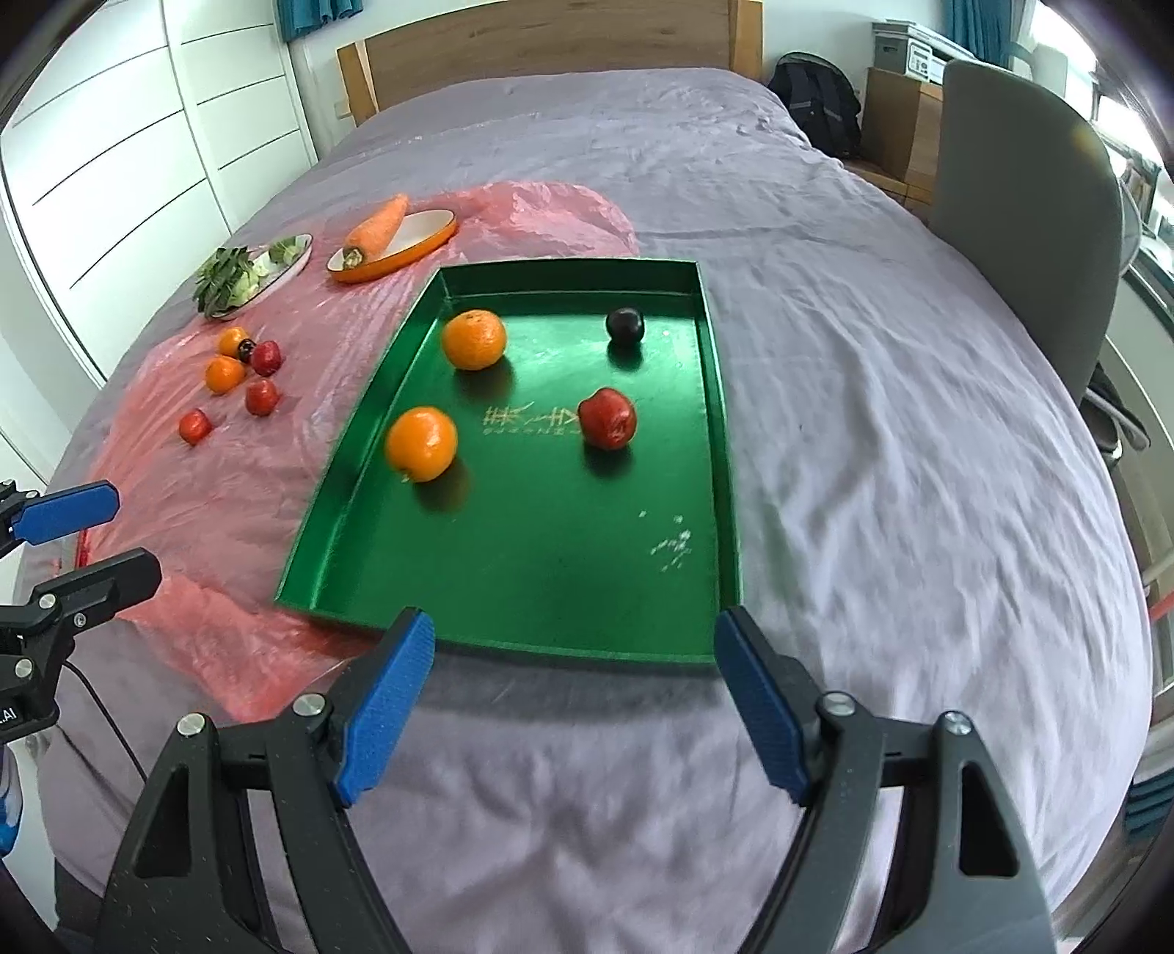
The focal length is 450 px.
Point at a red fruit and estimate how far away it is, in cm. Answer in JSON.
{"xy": [605, 415], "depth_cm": 23.6}
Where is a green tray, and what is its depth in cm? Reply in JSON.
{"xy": [556, 544], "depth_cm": 22.6}
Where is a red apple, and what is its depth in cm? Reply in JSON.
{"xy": [193, 425], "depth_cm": 30.8}
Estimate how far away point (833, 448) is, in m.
0.24
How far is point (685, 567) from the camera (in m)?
0.21
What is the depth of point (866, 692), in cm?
15.8
